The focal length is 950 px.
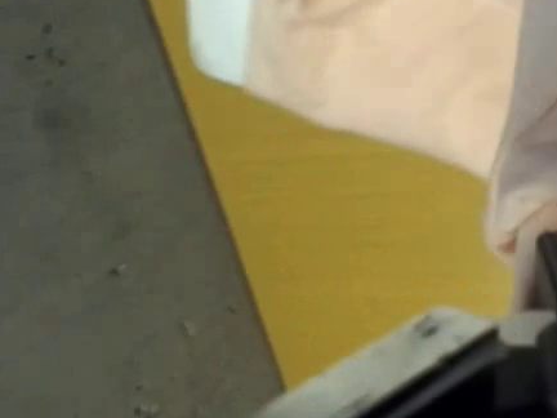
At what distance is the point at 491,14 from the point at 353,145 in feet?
0.90

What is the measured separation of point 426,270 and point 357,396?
1.756ft

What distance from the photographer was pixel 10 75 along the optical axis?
58.4cm

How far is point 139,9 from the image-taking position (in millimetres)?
663

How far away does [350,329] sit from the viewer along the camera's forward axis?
704mm

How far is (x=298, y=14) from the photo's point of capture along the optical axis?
397mm

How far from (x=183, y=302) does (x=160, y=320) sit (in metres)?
0.03

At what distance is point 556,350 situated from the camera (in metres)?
0.12

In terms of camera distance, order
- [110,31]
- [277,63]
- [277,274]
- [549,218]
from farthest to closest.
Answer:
[277,274], [110,31], [277,63], [549,218]

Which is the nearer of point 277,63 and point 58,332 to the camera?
point 277,63

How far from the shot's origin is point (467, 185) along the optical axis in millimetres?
589

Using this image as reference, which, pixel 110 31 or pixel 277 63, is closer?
pixel 277 63

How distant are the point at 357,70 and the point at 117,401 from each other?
13.19 inches

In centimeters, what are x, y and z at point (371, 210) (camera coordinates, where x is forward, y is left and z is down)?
(64.3, -6.4, 0.1)

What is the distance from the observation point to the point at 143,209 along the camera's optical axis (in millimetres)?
665

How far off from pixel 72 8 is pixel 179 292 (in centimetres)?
20.6

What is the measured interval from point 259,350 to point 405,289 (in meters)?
0.15

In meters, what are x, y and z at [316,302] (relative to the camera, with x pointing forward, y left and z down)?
(0.710, -0.029, 0.070)

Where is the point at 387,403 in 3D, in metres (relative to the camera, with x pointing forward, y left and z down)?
(0.110, -0.013, 0.023)

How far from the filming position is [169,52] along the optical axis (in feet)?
2.22

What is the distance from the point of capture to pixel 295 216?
682mm

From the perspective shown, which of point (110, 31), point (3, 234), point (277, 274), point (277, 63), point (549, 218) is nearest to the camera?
point (549, 218)

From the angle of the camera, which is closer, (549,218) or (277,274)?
(549,218)
